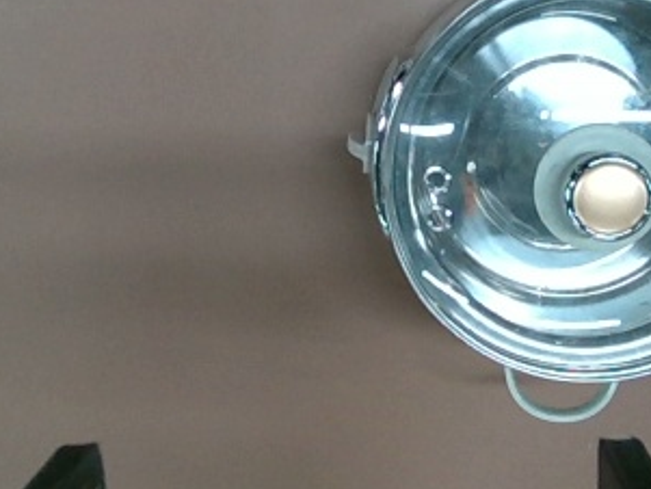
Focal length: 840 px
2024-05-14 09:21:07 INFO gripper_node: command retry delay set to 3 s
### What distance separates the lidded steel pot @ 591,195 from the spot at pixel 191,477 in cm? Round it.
About 41 cm.

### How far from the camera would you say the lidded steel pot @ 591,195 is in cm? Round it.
About 42 cm.

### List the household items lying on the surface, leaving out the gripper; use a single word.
pot

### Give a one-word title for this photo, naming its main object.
Pot

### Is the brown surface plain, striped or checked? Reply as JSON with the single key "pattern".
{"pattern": "plain"}

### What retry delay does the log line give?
3 s

